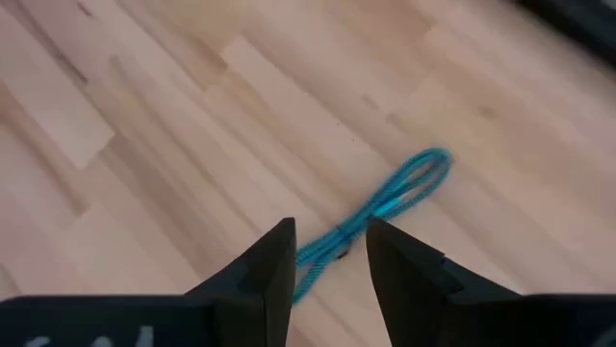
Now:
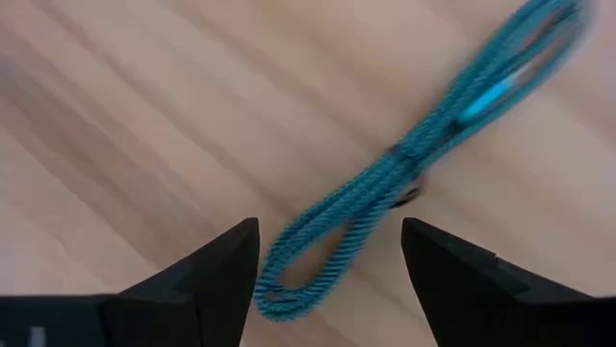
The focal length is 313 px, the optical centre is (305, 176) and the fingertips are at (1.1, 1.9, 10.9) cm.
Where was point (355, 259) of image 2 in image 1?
[313, 287]
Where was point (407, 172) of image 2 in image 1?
[343, 240]
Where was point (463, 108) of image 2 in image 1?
[375, 209]
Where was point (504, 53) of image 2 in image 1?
[402, 180]
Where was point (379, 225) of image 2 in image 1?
[327, 268]
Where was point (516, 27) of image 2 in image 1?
[408, 167]
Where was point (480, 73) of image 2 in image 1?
[387, 191]
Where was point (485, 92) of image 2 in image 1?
[388, 201]
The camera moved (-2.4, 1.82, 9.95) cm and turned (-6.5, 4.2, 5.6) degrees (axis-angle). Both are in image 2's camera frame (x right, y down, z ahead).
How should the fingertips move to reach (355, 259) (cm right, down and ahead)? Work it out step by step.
Match in image 1: (313, 287)
Lens distortion: small
Without the rotation = (313, 287) rotated by (6.5, -4.2, -5.6) degrees = (299, 248)
Shift in x = 299 - 355 = -56 px
Pixels from centre = 299 - 305 = -6 px
Depth = (focal length * move right - pixels from centre * move ahead) / shift = (313 * (-2.4) - (-6) * 9.95) / (-56) = (-751.2 - (-59.7)) / (-56) = -691.5 / (-56) = 12.3 cm
Right of the camera = (x - centre x) * depth / focal length = (355 - 305) * 12.3 / 313 = 2.0 cm
Down from the camera = (y - centre y) * depth / focal length = (259 - 176) * 12.3 / 313 = 3.3 cm
Offset = (right, down, depth) - fingertips = (2.0, 3.3, 12.3) - (1.1, 1.9, 10.9) = (0.9, 1.4, 1.4) cm
If I closed now, would that point be between the fingertips? no
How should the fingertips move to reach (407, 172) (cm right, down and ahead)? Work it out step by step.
Match in image 1: (343, 240)
Lens distortion: small
Without the rotation = (343, 240) rotated by (6.5, -4.2, -5.6) degrees = (324, 201)
Shift in x = 324 - 407 = -83 px
Pixels from centre = 324 - 305 = 19 px
Depth = (focal length * move right - pixels from centre * move ahead) / shift = (313 * (-2.4) - 19 * 9.95) / (-83) = (-751.2 - 189.05) / (-83) = -940.25 / (-83) = 11.3 cm
Right of the camera = (x - centre x) * depth / focal length = (407 - 305) * 11.3 / 313 = 3.7 cm
Down from the camera = (y - centre y) * depth / focal length = (172 - 176) * 11.3 / 313 = -0.1 cm
Offset = (right, down, depth) - fingertips = (3.7, -0.1, 11.3) - (1.1, 1.9, 10.9) = (2.6, -2.0, 0.4) cm
If I closed now, would that point be between the fingertips? maybe
